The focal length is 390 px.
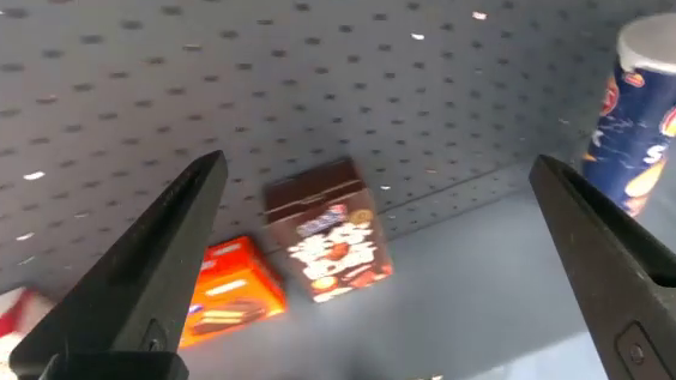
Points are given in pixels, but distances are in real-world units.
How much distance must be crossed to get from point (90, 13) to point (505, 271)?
1.341 feet

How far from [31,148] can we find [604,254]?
0.331 metres

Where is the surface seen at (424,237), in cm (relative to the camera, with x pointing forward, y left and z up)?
(46.0, -10.0, -5.6)

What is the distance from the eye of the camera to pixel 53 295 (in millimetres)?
382

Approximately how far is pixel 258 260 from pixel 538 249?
0.294 meters

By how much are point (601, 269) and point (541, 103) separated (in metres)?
0.341

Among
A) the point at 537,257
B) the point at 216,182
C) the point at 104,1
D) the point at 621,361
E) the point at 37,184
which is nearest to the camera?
the point at 621,361

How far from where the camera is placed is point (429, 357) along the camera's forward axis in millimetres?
371

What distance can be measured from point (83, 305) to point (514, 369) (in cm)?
37.0

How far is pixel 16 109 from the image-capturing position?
254 millimetres

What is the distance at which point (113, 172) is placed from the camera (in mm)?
306

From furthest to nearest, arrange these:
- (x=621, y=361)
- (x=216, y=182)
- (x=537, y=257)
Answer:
(x=537, y=257) → (x=216, y=182) → (x=621, y=361)

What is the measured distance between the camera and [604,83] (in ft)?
1.264

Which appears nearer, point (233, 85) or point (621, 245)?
point (621, 245)

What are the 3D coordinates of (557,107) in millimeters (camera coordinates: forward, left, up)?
(390, -218, 82)

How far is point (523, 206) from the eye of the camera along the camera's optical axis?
0.457m

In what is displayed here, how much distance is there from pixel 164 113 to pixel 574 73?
35.7cm

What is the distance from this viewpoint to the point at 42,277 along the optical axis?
14.24 inches

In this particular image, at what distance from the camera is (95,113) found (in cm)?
26.9

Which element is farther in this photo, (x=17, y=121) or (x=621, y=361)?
(x=17, y=121)

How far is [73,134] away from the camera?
27.6 centimetres

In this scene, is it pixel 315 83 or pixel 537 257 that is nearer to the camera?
pixel 315 83

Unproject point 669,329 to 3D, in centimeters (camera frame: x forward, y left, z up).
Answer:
(6.6, -5.6, -2.3)
